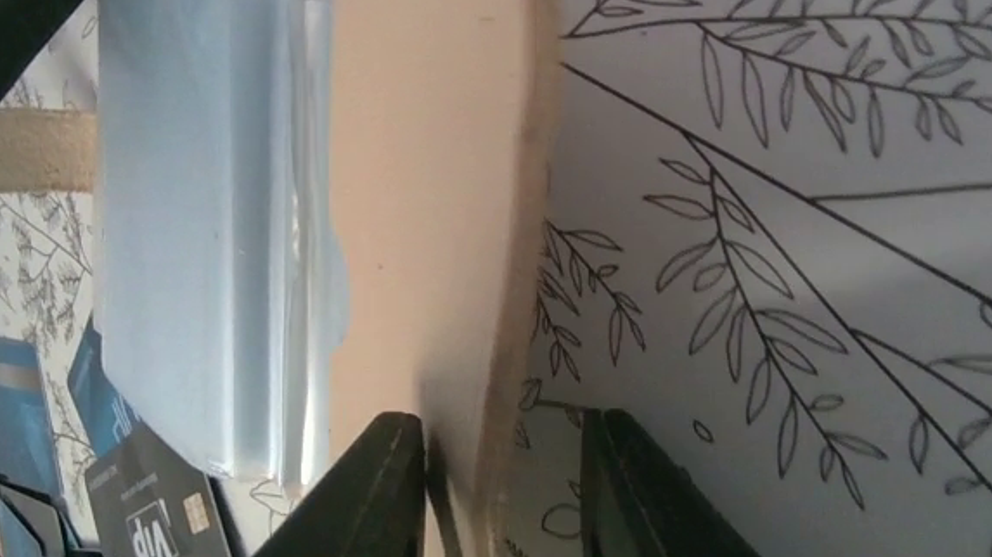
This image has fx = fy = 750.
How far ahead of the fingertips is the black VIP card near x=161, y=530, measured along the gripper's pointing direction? Around 6.2 cm
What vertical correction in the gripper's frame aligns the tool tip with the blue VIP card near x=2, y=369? Down 11.0 cm
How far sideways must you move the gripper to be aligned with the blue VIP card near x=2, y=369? Left 19.3 cm
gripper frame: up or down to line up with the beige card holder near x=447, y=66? Up
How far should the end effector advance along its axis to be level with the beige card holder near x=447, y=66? Around 2.5 cm
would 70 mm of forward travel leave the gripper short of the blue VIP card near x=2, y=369 Yes
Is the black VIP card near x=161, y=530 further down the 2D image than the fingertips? Yes
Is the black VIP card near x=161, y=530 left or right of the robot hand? Left
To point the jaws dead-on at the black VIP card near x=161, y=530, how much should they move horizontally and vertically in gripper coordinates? Left 9.2 cm, then down 9.2 cm
